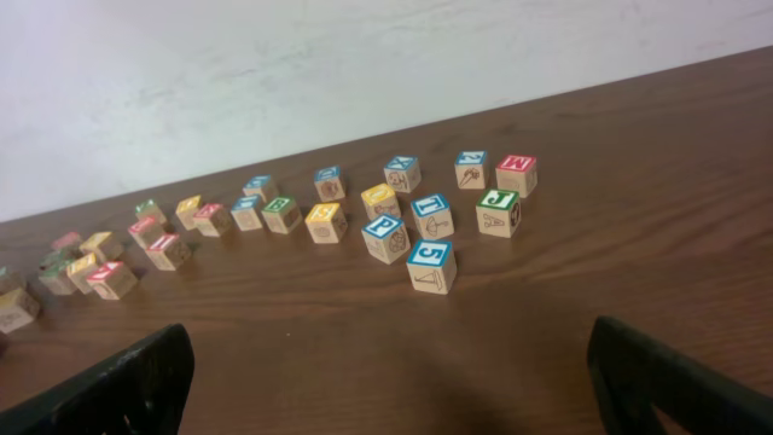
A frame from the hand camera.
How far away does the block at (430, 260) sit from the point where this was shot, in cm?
Roughly 30.3 cm
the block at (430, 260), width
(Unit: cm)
Roughly 3.8 cm
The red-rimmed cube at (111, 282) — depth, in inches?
Roughly 16.2 in
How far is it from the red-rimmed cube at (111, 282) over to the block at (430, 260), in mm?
Roughly 344 mm
